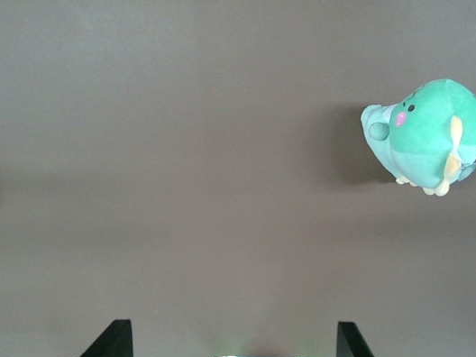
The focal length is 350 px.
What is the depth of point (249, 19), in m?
0.508
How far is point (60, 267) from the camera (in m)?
0.662
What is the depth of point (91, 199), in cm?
61.4
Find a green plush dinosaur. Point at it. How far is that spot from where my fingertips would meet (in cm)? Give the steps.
Where the fingertips would meet: pixel (238, 330), depth: about 16.4 cm
Green plush dinosaur: pixel (427, 138), depth: about 38.0 cm
Forward = object depth - fingertip depth = 38.0 - 16.4 = 21.6 cm
Right of the fingertips: about 19.3 cm
Down from the fingertips: about -13.1 cm
Straight-line distance = sqrt(forward^2 + right^2 + down^2) = sqrt(21.6^2 + 19.3^2 + (-13.1)^2) = 31.8 cm
